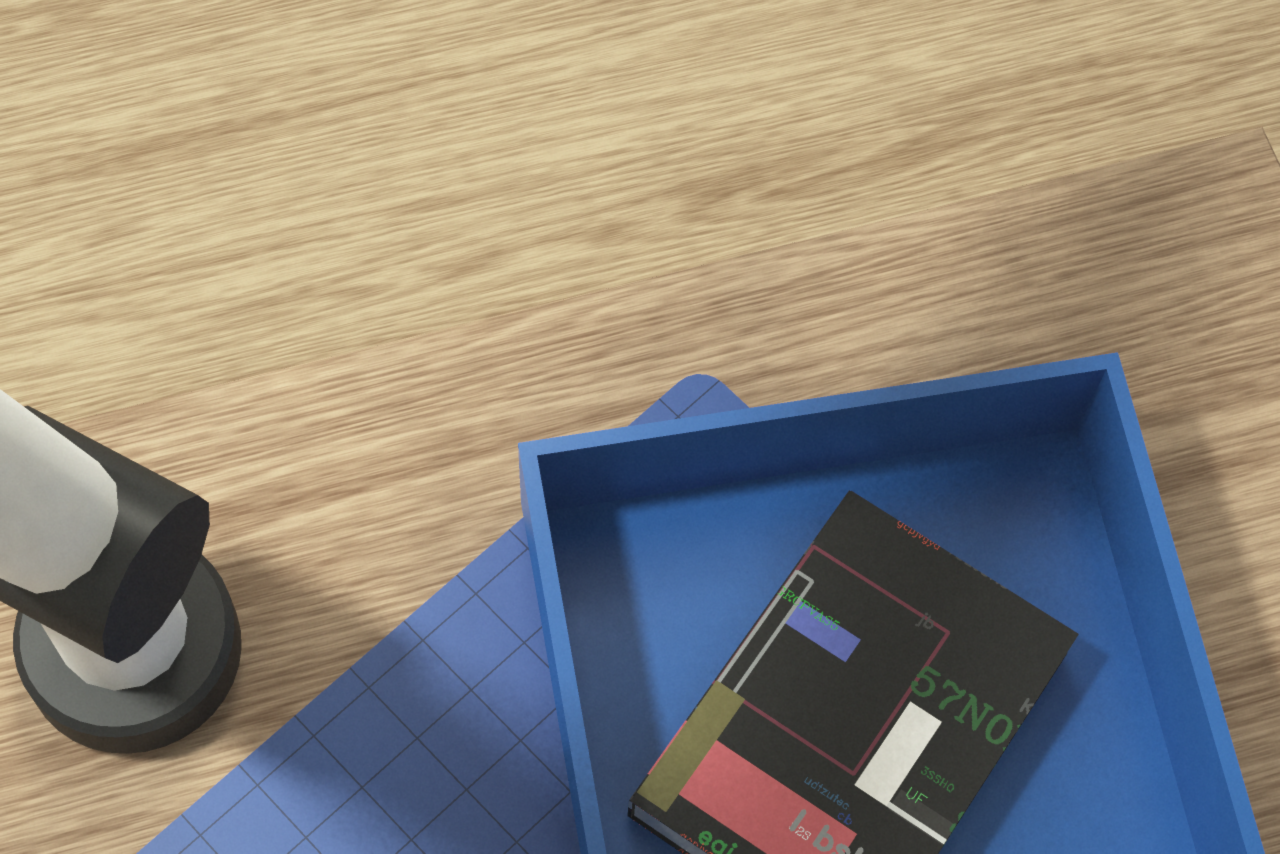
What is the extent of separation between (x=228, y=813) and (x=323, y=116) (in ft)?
3.931

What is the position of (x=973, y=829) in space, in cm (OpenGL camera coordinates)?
(16.1, -19.4, -111.3)

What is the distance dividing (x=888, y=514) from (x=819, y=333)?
0.411 feet

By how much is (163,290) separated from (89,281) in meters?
0.069

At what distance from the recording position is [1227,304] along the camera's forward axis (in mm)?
1241

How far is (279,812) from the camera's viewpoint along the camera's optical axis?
1110mm

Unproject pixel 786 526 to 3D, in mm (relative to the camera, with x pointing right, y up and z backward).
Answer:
(75, -51, -1176)

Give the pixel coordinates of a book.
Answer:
[855,703]

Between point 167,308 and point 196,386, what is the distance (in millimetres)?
85

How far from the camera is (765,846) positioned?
3.533 feet

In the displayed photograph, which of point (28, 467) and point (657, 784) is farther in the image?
point (657, 784)

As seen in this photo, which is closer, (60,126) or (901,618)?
(901,618)

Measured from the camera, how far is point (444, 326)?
2112mm

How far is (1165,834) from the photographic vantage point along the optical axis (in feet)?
3.657

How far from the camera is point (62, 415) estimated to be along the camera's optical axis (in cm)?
206.4

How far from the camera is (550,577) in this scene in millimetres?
1084

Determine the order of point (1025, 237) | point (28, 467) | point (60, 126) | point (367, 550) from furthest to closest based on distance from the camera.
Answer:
point (60, 126) > point (1025, 237) > point (367, 550) > point (28, 467)

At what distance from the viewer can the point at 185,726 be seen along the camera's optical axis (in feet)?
3.645
